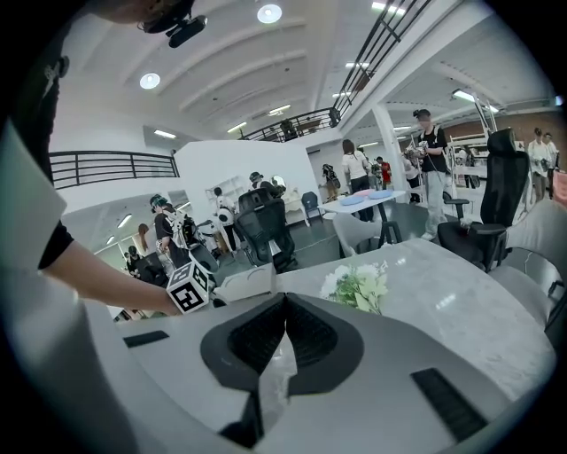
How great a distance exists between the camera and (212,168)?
10.943 ft

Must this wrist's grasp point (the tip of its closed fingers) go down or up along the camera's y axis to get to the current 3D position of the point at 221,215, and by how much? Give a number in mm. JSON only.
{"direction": "up", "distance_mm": 345}

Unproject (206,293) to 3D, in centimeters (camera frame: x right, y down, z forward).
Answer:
(-16.5, 13.9, 23.9)

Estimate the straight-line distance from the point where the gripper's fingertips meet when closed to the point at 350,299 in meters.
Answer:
0.271

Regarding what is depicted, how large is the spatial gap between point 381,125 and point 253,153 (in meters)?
3.225

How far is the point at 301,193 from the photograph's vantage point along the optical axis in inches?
140.75

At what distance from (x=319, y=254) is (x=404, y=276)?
1761mm

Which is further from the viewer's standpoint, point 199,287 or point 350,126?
point 350,126

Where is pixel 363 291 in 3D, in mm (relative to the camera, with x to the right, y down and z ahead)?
(183, 150, 272)

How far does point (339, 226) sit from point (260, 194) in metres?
0.823

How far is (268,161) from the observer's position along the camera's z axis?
334.5 cm

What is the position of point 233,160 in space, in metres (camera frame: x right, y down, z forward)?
(-1.432, -1.817, 3.295)

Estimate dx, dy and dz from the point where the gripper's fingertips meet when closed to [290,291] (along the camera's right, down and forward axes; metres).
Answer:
(0.022, 0.173, 0.340)

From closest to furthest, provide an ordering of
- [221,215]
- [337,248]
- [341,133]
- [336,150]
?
[337,248] < [221,215] < [341,133] < [336,150]

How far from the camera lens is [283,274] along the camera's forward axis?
55.3cm

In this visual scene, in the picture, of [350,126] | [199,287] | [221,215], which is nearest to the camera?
[199,287]

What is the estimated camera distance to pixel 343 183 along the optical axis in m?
5.448

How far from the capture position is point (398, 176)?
2395mm

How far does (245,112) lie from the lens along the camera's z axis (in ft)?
17.483

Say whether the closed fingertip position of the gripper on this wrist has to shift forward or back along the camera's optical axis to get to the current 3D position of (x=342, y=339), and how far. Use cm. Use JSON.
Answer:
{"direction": "back", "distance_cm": 4.9}

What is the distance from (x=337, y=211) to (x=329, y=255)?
967mm

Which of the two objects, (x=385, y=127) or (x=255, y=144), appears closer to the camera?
(x=385, y=127)

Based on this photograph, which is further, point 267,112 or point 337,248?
point 267,112

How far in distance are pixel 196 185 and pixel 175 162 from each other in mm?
1186

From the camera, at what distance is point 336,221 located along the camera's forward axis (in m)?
0.819

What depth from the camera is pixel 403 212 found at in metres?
2.292

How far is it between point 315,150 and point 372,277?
5.910 meters
